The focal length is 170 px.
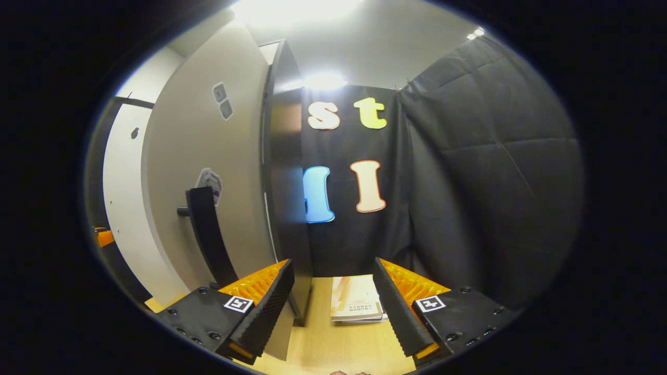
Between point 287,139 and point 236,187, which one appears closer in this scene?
point 236,187

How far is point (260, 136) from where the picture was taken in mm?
285

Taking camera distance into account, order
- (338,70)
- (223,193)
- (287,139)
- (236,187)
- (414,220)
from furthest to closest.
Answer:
(338,70) > (414,220) > (287,139) > (236,187) > (223,193)

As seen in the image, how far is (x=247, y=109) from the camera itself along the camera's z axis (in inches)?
8.81

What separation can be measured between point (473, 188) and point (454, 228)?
22.5 centimetres

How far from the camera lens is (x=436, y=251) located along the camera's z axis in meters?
0.65

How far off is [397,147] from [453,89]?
555 millimetres

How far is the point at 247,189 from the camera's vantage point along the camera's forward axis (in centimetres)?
24.4

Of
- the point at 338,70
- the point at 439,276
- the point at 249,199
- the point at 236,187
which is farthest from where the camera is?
the point at 338,70

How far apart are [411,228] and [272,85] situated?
0.97m

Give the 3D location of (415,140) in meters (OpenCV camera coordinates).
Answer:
(0.478, -0.340, 0.855)

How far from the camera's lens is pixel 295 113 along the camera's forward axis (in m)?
0.49

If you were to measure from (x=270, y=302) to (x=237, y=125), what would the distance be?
0.26 meters

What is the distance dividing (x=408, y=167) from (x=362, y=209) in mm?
401

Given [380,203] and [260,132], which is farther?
[380,203]

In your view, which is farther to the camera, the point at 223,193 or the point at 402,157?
the point at 402,157

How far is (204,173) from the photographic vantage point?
145 millimetres

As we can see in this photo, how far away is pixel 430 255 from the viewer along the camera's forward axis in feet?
2.27

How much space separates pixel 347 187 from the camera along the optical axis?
879mm

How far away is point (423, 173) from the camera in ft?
2.61

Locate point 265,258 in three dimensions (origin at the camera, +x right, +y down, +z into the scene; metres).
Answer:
(-0.135, 0.147, 0.278)

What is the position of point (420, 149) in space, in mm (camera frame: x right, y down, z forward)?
(483, -271, 819)

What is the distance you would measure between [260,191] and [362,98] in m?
1.02
